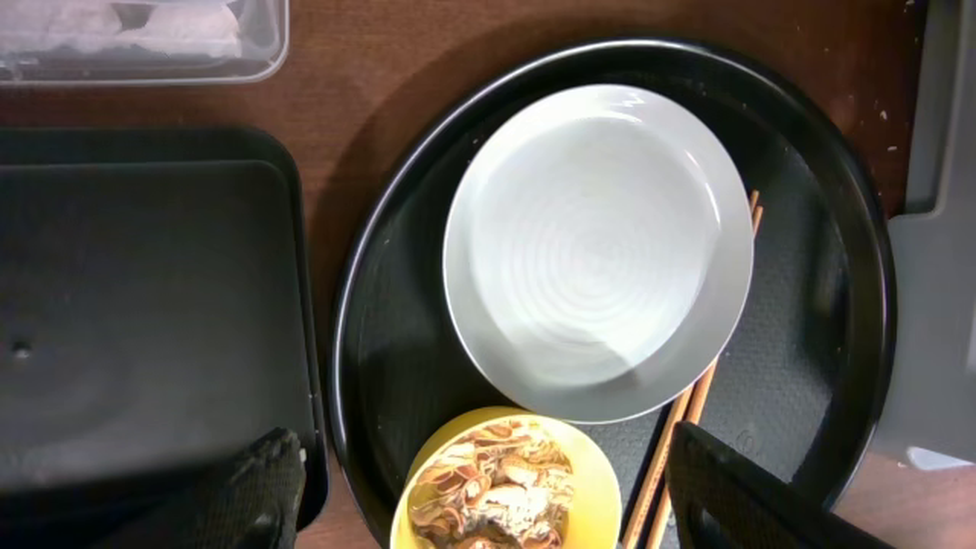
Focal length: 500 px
To bring the tool in line with the shallow black rectangular tray at (160, 366), nudge it left.
Seen from the wrist camera, the small yellow bowl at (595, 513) is offset from the fingertips by 2.3 inches right.
Relative to the camera, the small yellow bowl sits at a depth of 10.8 inches.
From where the picture was taken, the shallow black rectangular tray at (160, 366) is about 9.4 inches away.
